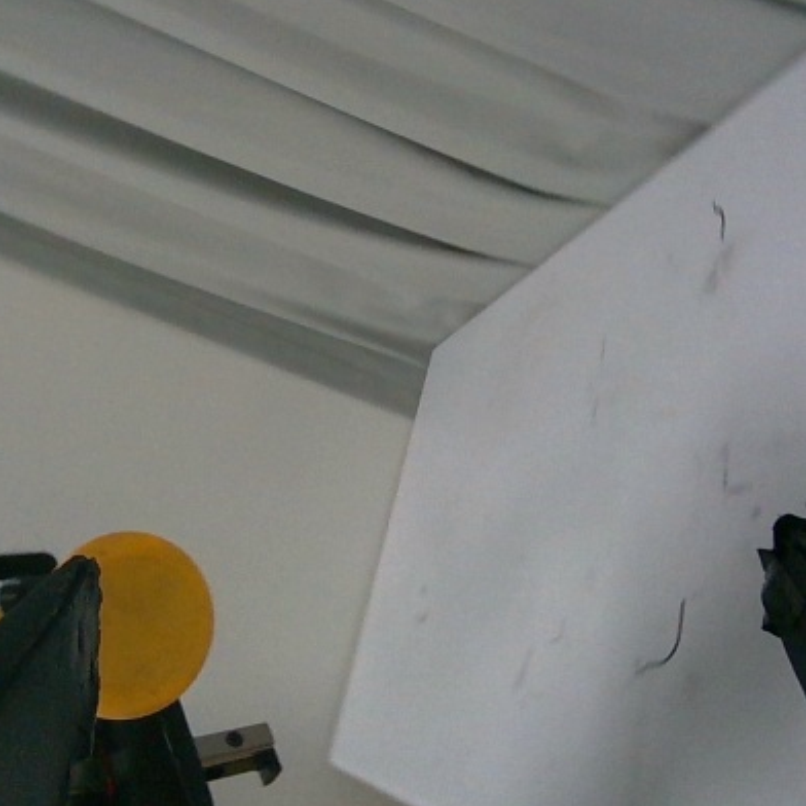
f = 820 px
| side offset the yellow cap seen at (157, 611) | Left 4.6 centimetres |
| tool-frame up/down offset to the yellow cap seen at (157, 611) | Down 6.0 centimetres |
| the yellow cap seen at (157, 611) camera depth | 17.3 centimetres |
